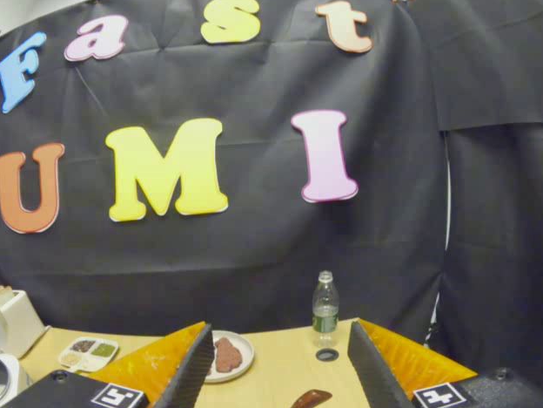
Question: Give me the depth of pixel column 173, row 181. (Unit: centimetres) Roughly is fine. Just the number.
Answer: 77

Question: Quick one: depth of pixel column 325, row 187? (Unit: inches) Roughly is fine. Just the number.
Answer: 32

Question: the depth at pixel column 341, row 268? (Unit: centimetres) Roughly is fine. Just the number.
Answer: 82

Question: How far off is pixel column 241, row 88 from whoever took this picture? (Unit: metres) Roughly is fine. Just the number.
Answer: 0.80

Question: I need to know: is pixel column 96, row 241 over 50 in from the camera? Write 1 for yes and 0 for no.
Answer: 0

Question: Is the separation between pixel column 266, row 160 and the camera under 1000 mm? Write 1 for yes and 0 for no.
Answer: 1

